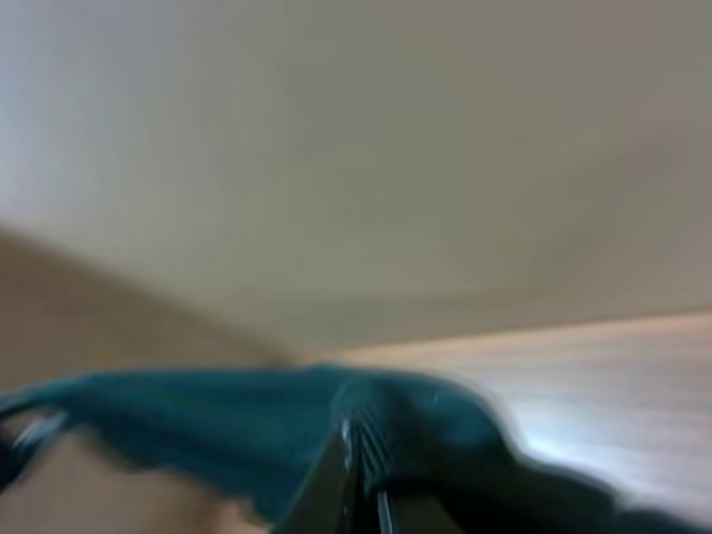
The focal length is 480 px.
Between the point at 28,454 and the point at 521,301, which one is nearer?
the point at 28,454

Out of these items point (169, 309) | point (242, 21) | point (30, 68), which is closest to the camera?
point (242, 21)

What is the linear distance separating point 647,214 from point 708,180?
0.052 metres

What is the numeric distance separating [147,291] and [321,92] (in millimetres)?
740

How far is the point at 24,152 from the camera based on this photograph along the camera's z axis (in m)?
0.609

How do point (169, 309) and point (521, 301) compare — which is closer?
point (521, 301)

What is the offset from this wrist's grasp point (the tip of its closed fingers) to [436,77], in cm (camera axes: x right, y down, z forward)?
(5.1, -16.2, 22.7)

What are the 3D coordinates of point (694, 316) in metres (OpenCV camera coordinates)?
(0.331, 0.048, 0.453)

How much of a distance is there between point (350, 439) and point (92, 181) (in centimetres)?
64.8

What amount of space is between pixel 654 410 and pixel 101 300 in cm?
100.2

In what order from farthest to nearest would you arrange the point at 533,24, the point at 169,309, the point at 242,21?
the point at 169,309 → the point at 242,21 → the point at 533,24

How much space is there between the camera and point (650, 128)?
0.986 feet

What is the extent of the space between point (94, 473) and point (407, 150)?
925 millimetres

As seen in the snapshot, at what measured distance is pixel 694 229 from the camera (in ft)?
1.187

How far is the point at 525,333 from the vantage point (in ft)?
1.983

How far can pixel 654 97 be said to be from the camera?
0.282m

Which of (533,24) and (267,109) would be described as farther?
(267,109)

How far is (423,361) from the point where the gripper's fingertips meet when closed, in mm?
653

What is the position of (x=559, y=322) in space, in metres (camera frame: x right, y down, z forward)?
(0.240, 0.065, 0.557)

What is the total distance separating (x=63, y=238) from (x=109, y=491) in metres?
0.503

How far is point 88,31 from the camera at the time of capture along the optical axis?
1.295 ft

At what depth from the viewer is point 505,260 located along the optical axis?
0.480m

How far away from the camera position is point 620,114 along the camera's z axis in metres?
0.299

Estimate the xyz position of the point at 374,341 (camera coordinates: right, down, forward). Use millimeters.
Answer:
(32, 126, 811)

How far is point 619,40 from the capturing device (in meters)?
0.261

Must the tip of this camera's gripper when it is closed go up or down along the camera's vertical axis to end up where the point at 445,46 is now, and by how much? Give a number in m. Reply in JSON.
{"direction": "up", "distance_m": 0.173}

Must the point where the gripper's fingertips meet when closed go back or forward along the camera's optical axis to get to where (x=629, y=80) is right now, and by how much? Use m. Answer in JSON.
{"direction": "forward", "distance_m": 0.184}
